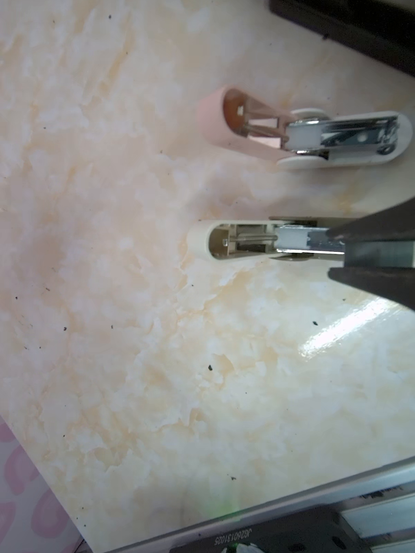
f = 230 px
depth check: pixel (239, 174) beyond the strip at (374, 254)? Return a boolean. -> True
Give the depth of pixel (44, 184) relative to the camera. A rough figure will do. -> 0.23 m.
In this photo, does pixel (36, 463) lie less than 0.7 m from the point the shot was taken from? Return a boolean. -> True
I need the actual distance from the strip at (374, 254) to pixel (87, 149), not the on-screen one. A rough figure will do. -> 0.23 m.
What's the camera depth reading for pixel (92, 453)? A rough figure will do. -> 0.30 m.
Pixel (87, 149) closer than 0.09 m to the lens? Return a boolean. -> False
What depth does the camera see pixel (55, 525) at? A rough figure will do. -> 0.40 m.
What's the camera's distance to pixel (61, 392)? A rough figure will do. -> 0.29 m.
